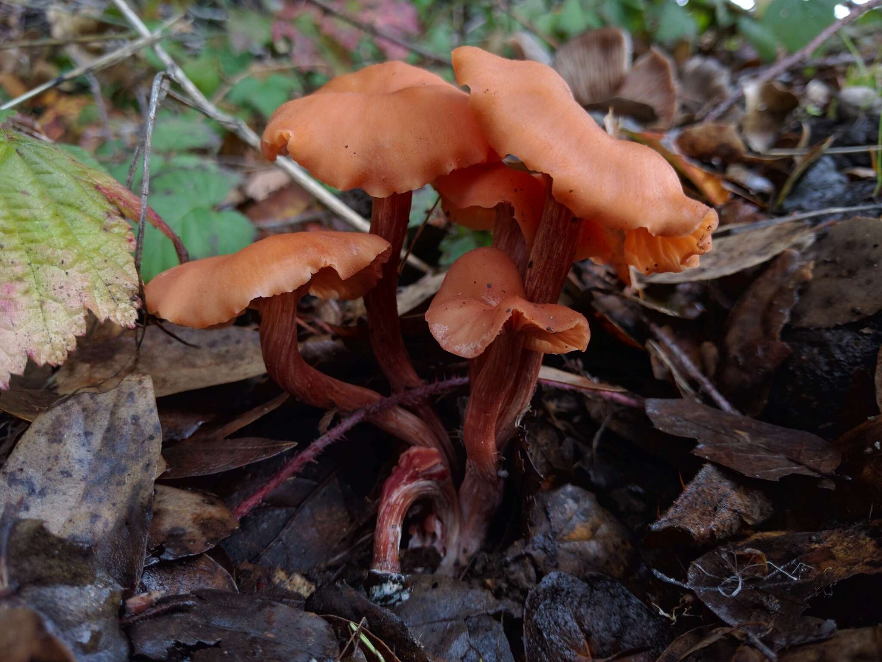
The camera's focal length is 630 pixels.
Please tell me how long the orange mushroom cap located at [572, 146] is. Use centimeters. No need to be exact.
approximately 4 centimetres
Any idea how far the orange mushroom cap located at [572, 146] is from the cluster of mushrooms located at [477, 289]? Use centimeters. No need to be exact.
approximately 3 centimetres
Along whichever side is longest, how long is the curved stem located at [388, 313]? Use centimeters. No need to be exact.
approximately 6 centimetres
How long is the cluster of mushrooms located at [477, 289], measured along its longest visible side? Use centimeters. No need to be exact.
approximately 9 centimetres
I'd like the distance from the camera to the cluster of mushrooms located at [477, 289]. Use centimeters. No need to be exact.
approximately 11 centimetres
